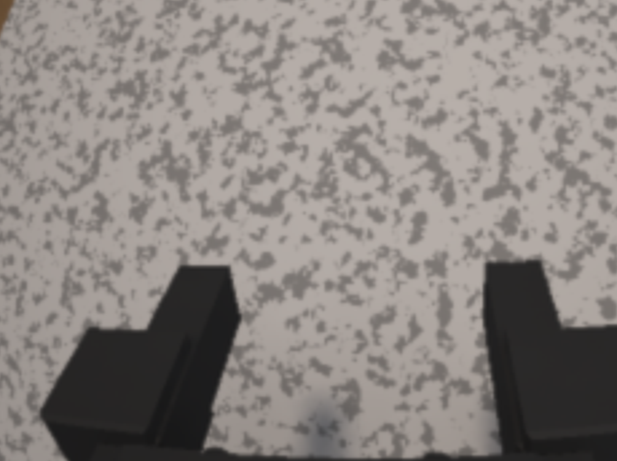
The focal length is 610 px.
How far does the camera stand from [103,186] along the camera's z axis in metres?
0.312

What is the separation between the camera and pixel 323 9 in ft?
0.995

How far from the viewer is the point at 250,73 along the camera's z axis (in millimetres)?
305

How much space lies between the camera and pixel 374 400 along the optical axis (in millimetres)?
259

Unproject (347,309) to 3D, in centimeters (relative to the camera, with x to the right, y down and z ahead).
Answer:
(1.7, 3.5, 27.0)

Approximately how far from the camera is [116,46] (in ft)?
1.079

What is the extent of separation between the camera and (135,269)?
29.8 centimetres

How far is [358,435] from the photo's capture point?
0.258 metres

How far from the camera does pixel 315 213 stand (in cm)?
28.2

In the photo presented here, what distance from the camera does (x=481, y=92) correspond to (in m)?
0.275
